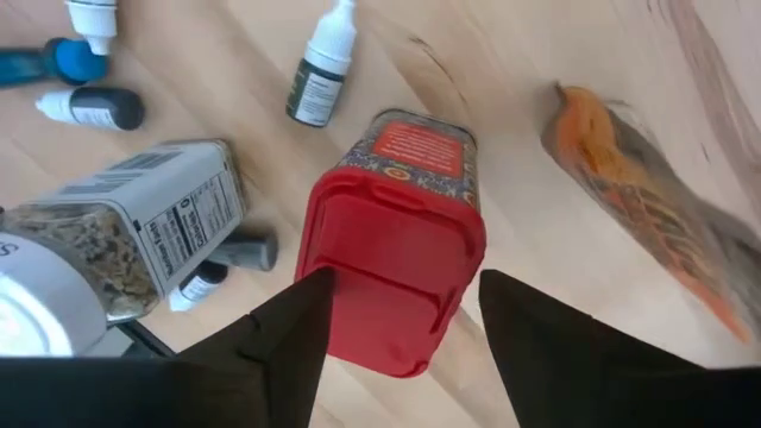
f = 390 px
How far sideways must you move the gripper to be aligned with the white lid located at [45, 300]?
left: 3.9 inches

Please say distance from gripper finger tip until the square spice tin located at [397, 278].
0.2 inches

